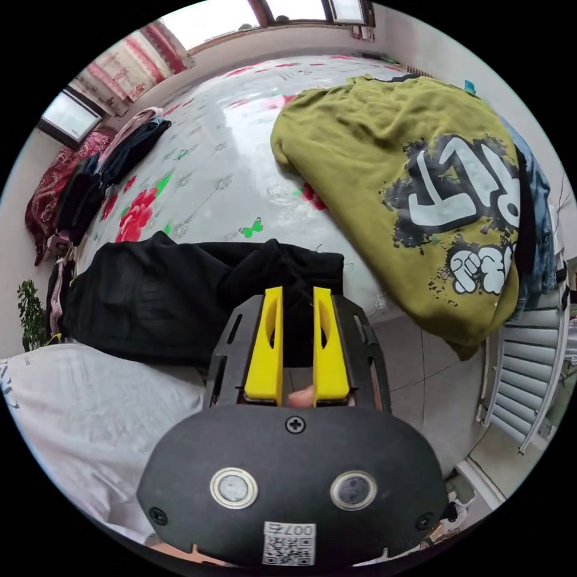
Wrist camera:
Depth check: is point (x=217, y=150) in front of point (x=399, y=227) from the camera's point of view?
No
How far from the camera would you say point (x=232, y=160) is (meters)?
0.278 meters
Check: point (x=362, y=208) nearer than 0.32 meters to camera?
Yes
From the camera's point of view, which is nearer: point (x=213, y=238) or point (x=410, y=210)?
Point (x=410, y=210)
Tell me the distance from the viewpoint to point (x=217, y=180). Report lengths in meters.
0.275 meters
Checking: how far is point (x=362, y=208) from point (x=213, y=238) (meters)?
0.236 meters
